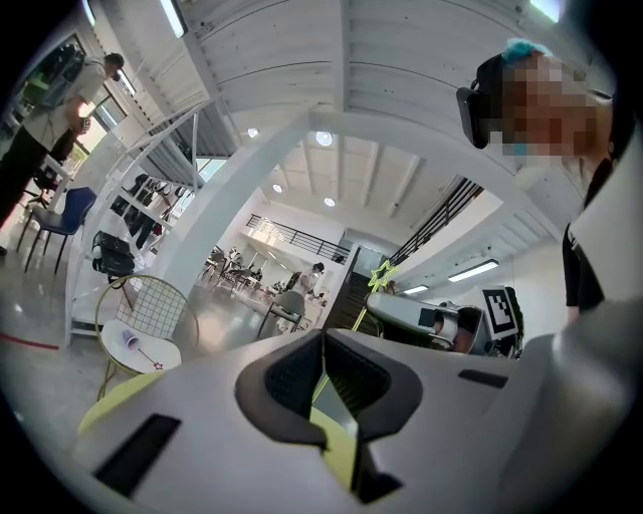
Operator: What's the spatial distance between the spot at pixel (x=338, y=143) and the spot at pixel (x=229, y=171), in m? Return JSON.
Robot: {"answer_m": 5.29}
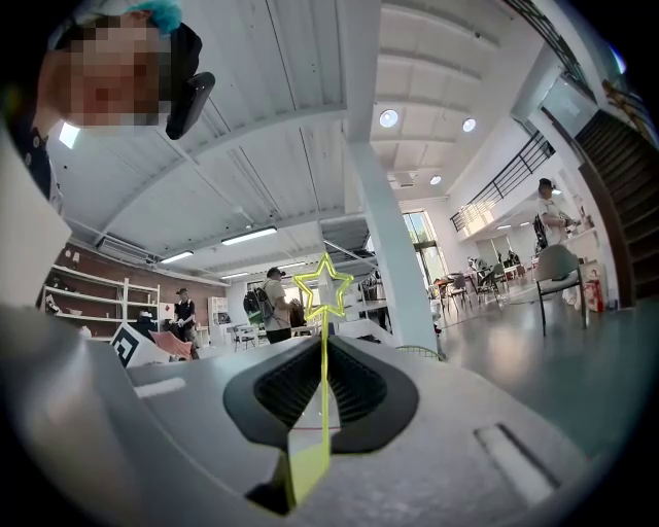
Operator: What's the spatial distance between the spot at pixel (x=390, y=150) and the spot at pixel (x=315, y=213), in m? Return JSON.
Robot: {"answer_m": 4.43}
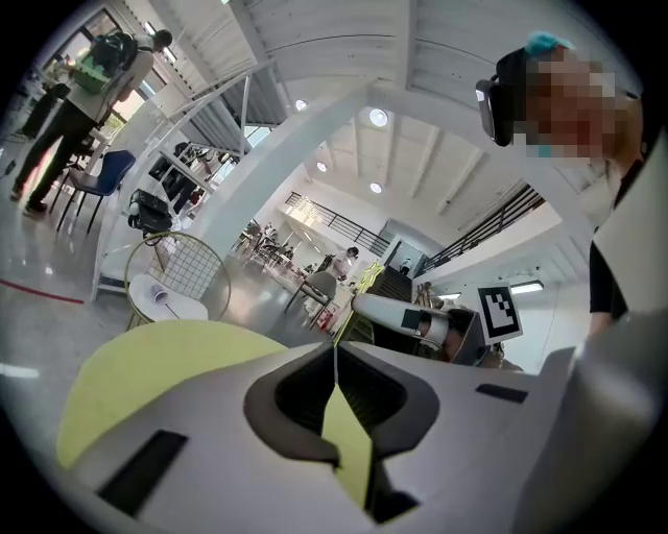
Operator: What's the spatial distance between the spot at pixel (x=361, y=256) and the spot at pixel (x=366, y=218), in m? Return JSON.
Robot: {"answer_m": 1.69}
